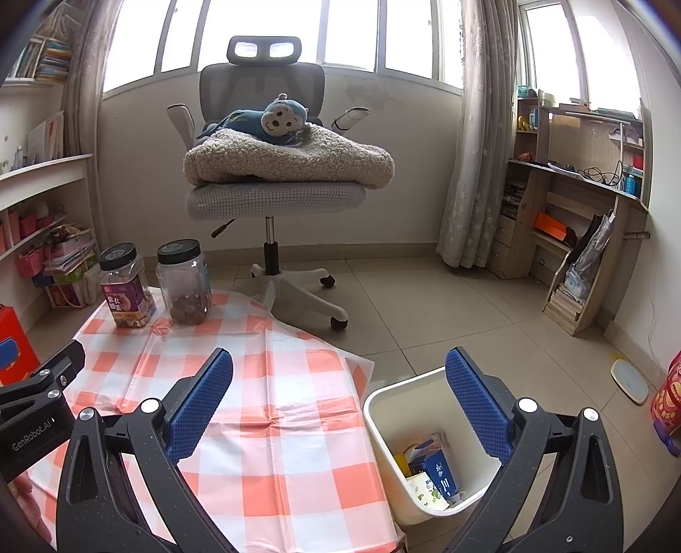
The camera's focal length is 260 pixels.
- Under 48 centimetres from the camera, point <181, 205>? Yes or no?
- No
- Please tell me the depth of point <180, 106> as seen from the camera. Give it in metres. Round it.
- About 0.49 metres
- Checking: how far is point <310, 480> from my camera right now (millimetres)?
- About 239 millimetres
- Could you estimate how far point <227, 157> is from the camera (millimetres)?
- About 506 millimetres
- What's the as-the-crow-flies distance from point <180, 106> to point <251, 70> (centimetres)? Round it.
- About 50 centimetres
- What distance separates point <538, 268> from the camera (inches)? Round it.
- About 56 inches
